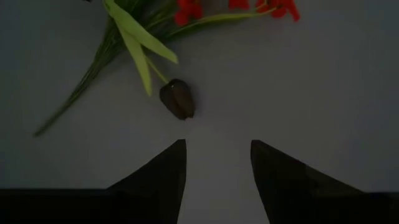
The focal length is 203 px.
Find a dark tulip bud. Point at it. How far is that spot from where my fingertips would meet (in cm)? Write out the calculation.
Where the fingertips would meet: at (221, 147), depth ≈ 10.9 cm
Dark tulip bud: at (177, 98), depth ≈ 21.7 cm
Forward = object depth - fingertip depth = 21.7 - 10.9 = 10.8 cm
Right of the fingertips ≈ -3.5 cm
Down from the fingertips ≈ -3.4 cm
Straight-line distance = sqrt(forward^2 + right^2 + down^2) = sqrt(10.8^2 + (-3.5)^2 + (-3.4)^2) = 11.9 cm
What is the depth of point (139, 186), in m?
0.058
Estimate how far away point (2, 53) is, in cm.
29.8
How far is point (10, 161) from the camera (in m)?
0.325
